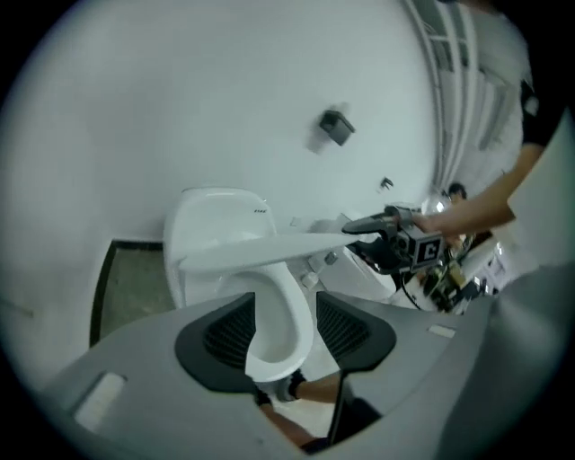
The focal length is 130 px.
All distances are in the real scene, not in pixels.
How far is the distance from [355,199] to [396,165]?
2.427 ft

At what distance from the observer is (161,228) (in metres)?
0.625

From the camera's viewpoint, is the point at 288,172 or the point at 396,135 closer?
the point at 288,172

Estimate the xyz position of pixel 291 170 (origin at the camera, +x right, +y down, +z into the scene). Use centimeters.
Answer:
(3.1, -35.2, 78.4)

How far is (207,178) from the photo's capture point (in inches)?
23.53

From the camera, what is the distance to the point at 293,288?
0.489 m

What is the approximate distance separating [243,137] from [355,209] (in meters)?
1.361

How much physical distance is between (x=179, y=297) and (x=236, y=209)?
1.087ft

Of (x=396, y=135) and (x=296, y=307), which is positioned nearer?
(x=296, y=307)

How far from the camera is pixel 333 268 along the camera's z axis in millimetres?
1109

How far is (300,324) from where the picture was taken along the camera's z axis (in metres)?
0.393

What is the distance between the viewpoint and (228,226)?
476mm

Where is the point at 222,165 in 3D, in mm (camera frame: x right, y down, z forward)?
(-312, -305, 591)

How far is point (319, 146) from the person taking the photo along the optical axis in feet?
2.458

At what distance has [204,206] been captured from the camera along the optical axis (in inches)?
14.69

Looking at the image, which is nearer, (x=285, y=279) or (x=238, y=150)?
(x=285, y=279)

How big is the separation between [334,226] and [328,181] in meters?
0.379
